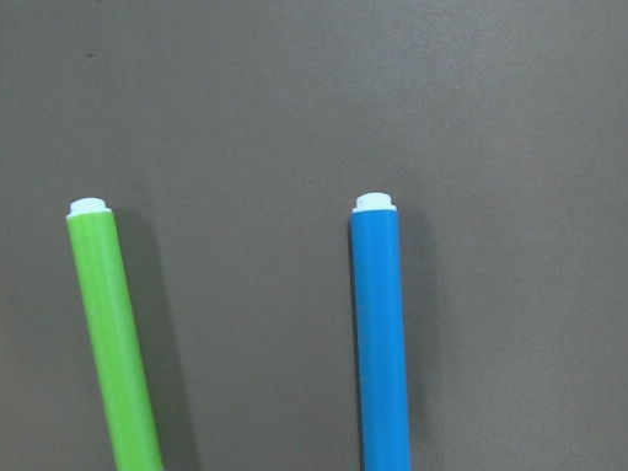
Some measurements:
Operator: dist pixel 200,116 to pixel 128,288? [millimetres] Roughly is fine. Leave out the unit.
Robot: 66
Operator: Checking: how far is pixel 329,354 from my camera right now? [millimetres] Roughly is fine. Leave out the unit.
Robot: 196
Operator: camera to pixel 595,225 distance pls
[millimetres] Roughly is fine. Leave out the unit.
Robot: 193
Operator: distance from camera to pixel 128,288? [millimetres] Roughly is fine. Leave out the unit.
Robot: 201
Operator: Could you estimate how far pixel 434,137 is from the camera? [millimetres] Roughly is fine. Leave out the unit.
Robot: 197
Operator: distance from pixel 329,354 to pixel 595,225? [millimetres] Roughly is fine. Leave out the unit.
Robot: 101
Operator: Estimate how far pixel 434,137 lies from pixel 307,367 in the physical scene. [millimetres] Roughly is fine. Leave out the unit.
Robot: 91
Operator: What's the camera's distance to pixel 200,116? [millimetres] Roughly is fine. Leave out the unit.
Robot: 202
